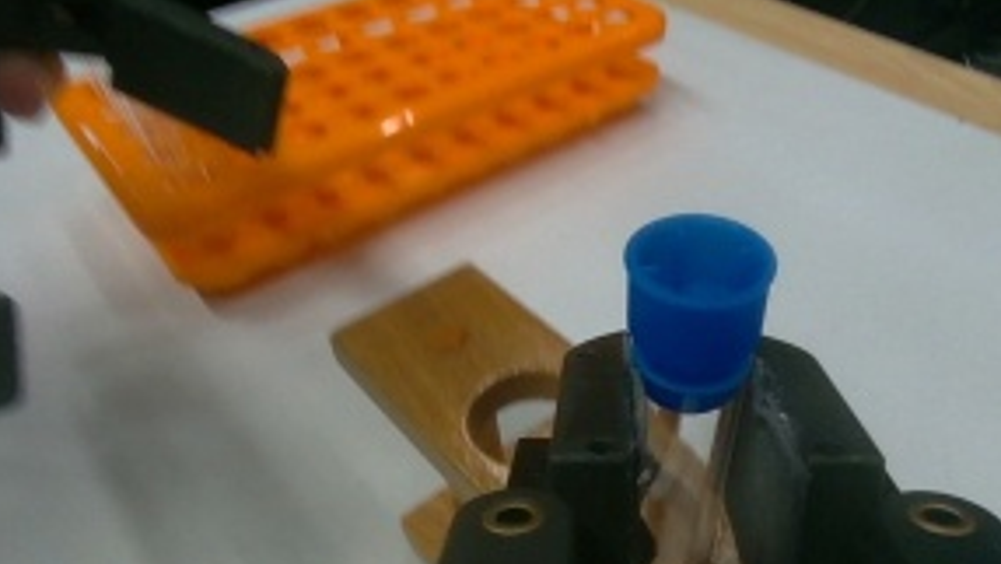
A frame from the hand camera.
object length the blue cap at pixel column 698, row 260: 1.9 centimeters
the blue cap at pixel column 698, row 260_width: 1.2 centimeters
